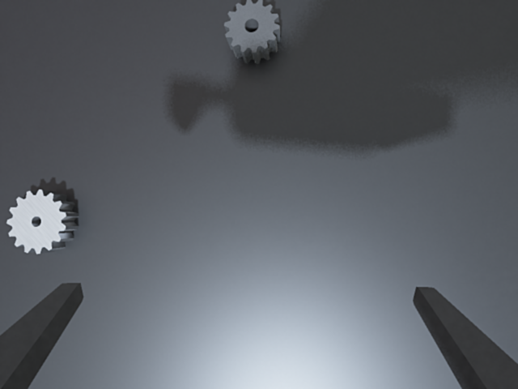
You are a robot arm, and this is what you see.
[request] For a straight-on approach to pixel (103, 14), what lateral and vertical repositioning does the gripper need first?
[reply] 10.1 centimeters to the left, 8.9 centimeters up
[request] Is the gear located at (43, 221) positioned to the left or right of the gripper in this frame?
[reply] left
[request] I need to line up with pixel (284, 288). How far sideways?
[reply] 2.0 centimeters to the right
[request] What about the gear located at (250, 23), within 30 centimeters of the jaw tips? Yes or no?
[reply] yes
